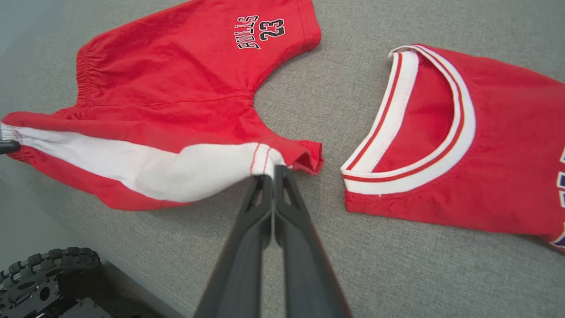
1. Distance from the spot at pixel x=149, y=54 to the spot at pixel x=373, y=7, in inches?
10.7 in
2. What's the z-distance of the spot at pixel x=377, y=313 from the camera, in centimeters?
18.9 cm
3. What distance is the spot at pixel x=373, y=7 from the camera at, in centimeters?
29.7 cm
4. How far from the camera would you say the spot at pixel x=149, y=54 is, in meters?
0.291 m
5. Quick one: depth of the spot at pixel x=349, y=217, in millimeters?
215 mm
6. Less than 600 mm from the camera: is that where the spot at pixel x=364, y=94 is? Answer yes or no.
yes
